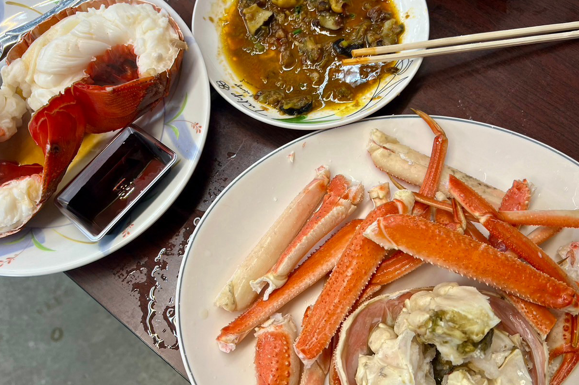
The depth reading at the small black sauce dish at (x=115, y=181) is 432 mm.
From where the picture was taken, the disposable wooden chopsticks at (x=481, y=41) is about 470 mm away.
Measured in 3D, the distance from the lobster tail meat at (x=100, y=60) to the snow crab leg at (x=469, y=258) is 305 mm.
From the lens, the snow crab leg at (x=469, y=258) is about 363 mm away.
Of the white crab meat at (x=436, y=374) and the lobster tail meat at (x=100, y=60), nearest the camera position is the white crab meat.
